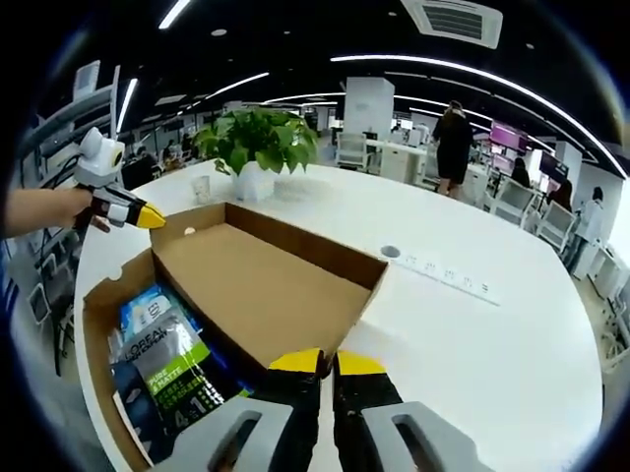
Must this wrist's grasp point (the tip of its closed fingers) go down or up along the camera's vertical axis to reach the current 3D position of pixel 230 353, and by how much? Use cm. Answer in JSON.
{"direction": "down", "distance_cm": 3.2}

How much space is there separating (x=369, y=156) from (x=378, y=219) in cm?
290.1

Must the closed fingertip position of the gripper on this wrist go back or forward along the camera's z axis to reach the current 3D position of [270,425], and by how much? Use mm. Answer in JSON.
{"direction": "back", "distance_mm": 82}

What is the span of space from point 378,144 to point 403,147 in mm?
419

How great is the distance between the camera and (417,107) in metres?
4.816

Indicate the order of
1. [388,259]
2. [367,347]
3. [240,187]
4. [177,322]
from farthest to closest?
[240,187] > [388,259] > [367,347] > [177,322]

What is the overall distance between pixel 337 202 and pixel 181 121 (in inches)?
267.82

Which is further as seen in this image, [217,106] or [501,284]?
[217,106]

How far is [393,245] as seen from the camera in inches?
16.73

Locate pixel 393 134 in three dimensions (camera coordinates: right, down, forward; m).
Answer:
(1.796, -3.044, 4.540)

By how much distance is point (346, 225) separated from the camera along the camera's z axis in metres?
0.488

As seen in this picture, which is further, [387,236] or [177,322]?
[387,236]

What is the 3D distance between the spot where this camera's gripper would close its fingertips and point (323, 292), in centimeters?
7.8

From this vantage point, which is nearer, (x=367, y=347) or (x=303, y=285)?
(x=303, y=285)

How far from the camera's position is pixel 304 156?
543mm

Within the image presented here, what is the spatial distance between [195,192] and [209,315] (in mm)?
610

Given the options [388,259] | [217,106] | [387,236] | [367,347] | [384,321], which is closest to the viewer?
[367,347]

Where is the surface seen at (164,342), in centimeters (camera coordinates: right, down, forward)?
(-15.5, 8.8, 14.5)

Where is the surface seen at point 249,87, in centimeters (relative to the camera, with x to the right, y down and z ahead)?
(-229.0, -511.7, 463.0)

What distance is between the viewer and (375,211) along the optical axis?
0.566 metres

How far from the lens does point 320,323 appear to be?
0.546 feet

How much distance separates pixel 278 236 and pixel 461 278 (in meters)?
0.340

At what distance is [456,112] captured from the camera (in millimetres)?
1708

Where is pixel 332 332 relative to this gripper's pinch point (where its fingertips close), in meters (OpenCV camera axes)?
(-0.004, 0.009, 0.030)

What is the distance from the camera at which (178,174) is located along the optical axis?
3.617 ft

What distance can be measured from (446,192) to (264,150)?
261.9 cm

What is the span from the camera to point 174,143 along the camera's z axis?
440.3 centimetres
